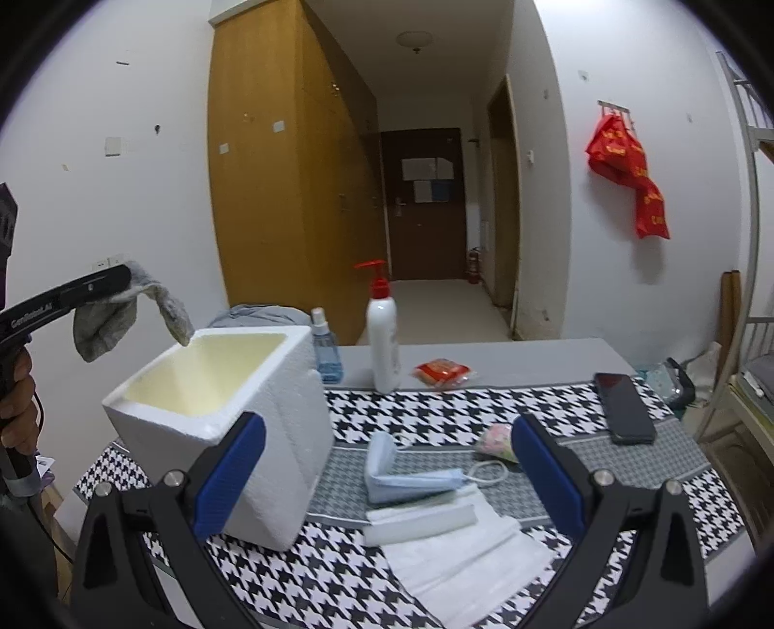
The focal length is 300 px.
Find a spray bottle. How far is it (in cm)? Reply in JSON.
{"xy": [380, 315], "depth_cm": 41.2}
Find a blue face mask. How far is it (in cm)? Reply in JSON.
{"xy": [399, 487], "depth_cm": 25.1}
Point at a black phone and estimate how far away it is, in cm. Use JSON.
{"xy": [630, 424], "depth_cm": 28.9}
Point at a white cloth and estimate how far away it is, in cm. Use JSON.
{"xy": [463, 573], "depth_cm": 18.7}
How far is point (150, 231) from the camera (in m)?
0.976
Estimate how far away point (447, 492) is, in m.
0.275
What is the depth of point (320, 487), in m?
0.295
